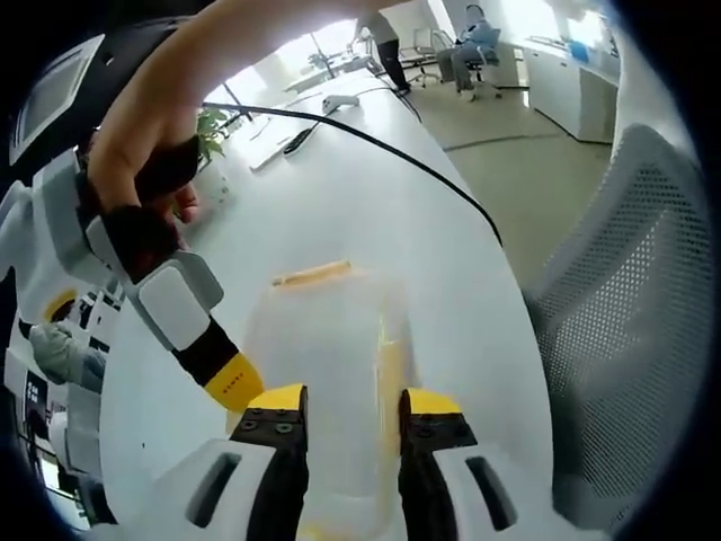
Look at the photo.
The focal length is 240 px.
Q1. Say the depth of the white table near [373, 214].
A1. Around 28.4cm.

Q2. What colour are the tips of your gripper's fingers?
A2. The tips of my gripper's fingers are yellow.

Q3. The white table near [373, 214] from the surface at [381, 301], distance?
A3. Around 11.8cm.

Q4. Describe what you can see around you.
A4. My gripper is above a white table with a translucent, rectangular item on it, and a second gripper-like device is reaching in from the left beside someone's arm. A mesh chair stands to the right, and a plant and a black cable are further along the table. In the background, people are in a bright room with more chairs and white cabinets.

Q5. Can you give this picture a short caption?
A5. A gripper reaches over a translucent, flat-looking item on a white table in a bright office.

